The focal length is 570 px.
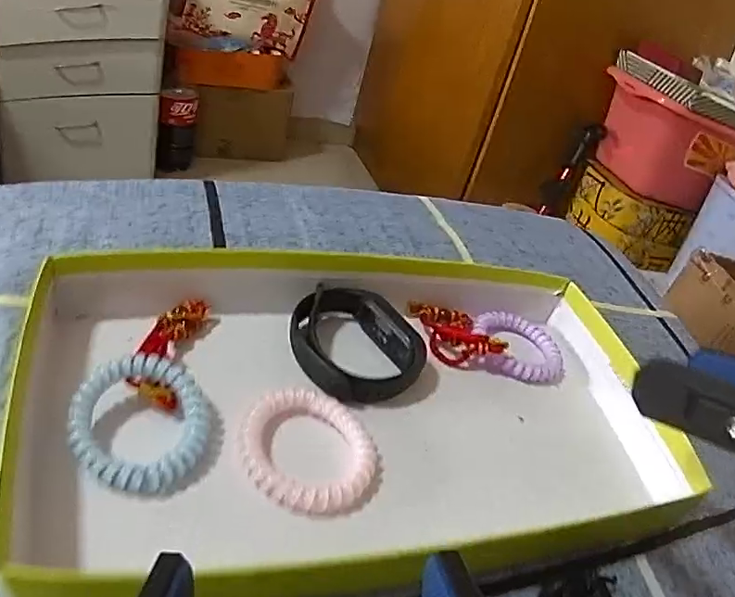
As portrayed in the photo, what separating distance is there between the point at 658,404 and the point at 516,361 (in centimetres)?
12.5

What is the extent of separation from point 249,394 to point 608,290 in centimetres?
29.0

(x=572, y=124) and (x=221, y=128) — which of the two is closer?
(x=572, y=124)

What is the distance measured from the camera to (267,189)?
37.6 cm

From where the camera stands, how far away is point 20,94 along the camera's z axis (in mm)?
1055

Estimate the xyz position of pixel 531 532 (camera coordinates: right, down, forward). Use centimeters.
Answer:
(5.5, 7.4, 16.9)

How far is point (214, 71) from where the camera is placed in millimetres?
1418

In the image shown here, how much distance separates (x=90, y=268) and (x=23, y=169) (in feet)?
3.95

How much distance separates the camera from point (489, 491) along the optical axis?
0.22 metres

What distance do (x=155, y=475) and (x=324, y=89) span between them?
1.76m

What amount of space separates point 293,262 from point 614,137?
39.40 inches

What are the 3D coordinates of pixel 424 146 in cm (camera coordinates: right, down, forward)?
(13.8, -36.4, 132.6)

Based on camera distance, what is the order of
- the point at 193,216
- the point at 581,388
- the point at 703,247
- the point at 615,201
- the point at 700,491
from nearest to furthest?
1. the point at 700,491
2. the point at 581,388
3. the point at 193,216
4. the point at 703,247
5. the point at 615,201

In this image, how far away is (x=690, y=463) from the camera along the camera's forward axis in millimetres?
227

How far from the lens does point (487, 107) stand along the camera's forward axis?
1.07 metres

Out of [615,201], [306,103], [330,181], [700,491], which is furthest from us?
[306,103]

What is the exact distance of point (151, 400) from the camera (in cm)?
20.3

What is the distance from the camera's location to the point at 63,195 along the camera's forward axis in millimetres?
319

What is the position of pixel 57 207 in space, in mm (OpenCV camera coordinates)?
(-184, -63, 307)

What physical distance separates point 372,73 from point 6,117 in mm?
1050

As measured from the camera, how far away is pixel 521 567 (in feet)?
0.63

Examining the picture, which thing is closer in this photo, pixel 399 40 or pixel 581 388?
pixel 581 388

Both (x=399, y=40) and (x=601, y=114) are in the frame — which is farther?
(x=399, y=40)
